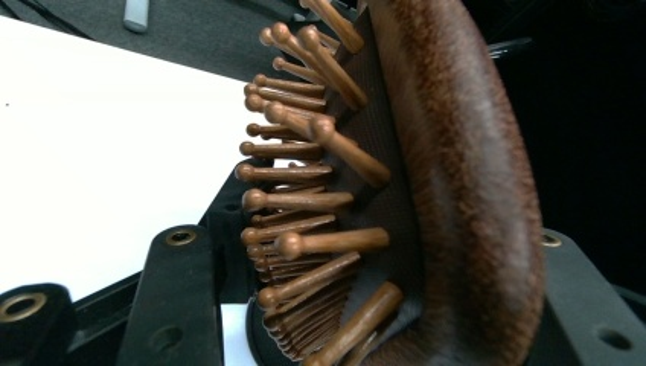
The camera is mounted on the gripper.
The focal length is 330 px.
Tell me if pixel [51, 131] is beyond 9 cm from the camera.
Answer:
Yep
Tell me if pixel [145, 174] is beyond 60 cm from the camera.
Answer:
Nope
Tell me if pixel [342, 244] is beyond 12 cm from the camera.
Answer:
Nope
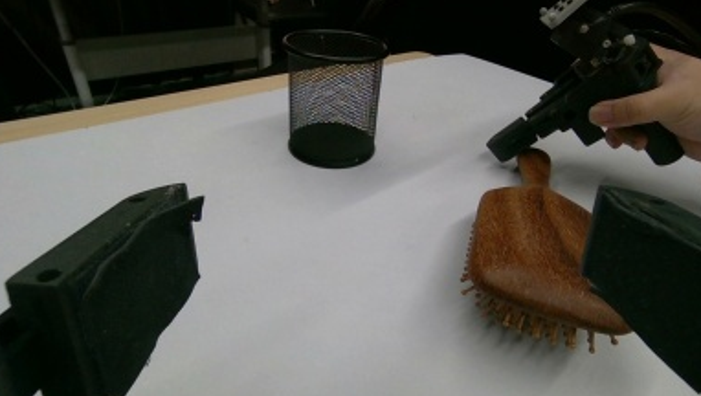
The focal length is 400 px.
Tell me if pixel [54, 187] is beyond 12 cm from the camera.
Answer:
Yep
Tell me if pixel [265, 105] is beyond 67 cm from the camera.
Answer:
Nope
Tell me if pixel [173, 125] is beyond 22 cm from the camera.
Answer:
Yep
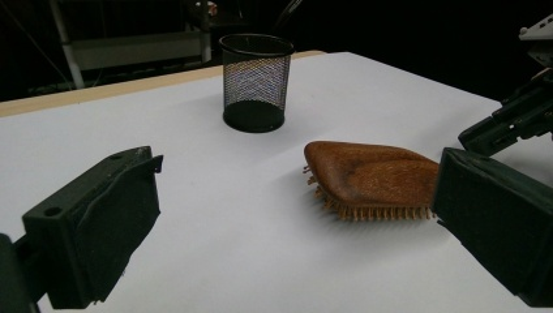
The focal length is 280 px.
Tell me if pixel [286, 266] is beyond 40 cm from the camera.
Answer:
Nope
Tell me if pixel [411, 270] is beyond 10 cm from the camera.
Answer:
Yep
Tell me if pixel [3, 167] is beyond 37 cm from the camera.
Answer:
Nope
